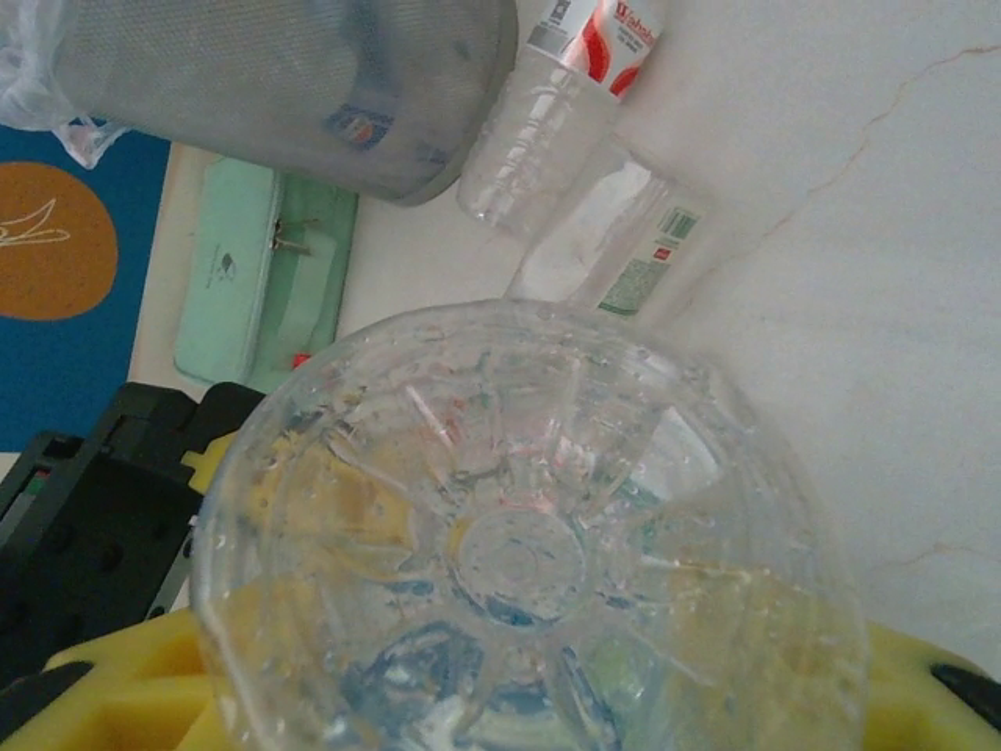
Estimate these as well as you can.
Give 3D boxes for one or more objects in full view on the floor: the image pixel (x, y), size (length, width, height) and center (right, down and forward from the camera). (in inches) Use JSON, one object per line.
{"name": "clear plastic package", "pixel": [623, 224], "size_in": [3.8, 2.0, 2.7], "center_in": [2.6, -2.6, 13.4]}

